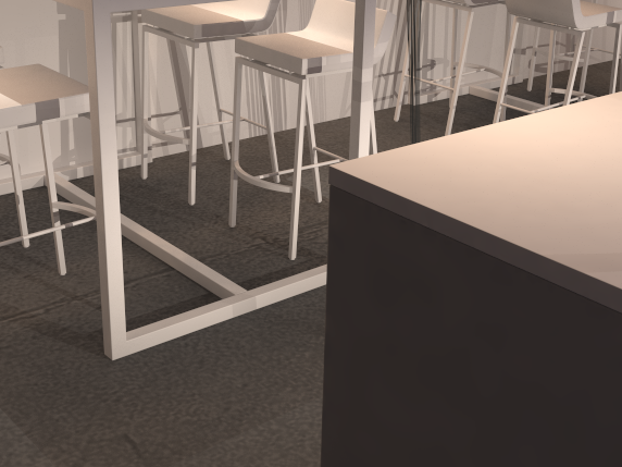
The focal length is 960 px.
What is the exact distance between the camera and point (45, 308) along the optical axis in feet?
10.5

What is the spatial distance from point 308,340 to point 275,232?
84 centimetres

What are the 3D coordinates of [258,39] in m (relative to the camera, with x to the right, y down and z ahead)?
(-0.19, -0.71, 3.54)

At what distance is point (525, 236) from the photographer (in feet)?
3.40

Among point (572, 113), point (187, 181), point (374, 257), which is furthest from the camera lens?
point (187, 181)

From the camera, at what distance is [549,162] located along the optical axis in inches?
49.8

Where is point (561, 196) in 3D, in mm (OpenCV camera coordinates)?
(303, -44, 1151)

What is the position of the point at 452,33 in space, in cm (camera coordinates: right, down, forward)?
(79, -112, 530)

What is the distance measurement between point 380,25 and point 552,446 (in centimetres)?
262

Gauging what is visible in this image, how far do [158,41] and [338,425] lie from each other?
10.8ft

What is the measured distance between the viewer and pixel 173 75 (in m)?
4.48

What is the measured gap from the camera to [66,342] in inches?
118

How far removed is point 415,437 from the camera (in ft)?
4.03

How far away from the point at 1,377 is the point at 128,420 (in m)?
0.44

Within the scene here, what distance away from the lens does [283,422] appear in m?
2.62

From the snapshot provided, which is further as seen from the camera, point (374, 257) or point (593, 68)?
point (593, 68)

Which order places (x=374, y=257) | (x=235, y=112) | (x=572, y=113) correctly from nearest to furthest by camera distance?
(x=374, y=257) < (x=572, y=113) < (x=235, y=112)

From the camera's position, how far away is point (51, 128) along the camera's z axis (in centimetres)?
418

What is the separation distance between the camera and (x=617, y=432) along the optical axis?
0.97 meters

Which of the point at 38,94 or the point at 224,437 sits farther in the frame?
the point at 38,94

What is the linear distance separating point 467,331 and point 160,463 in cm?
153

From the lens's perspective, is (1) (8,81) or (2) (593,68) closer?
(1) (8,81)

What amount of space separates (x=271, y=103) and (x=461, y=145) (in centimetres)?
364
